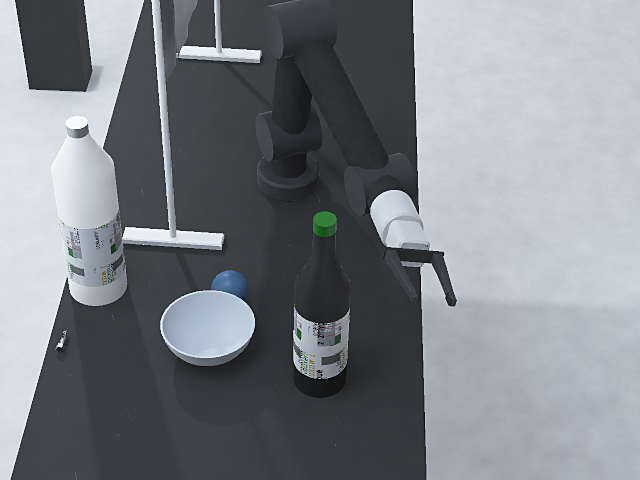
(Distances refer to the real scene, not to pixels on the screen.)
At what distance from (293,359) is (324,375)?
0.184ft

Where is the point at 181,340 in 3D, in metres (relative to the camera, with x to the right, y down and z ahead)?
(-0.203, 0.147, 1.823)

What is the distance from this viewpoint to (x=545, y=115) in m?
3.617

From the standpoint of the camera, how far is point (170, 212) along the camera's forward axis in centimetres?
195.0

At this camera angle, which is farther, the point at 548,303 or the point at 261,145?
the point at 548,303

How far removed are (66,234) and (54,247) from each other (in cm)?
137.8

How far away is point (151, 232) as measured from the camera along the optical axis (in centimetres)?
199.4

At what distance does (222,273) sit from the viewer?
1.866 meters

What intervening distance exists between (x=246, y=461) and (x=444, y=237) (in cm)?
162.2

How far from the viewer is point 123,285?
6.223ft

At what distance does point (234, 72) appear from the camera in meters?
2.356

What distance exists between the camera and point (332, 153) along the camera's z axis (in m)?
2.177

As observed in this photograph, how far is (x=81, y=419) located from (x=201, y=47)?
0.922 m

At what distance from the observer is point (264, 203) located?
2.072 m

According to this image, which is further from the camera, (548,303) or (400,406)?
(548,303)

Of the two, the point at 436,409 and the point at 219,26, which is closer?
the point at 219,26

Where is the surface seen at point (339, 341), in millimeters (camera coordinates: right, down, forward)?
(27, 138, 1694)
